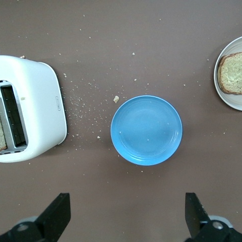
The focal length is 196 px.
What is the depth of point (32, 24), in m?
0.516
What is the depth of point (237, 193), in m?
0.593
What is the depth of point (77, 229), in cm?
61.8
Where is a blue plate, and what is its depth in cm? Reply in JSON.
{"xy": [145, 129], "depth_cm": 55.7}
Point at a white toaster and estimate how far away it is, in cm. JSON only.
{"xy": [34, 101], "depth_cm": 40.2}
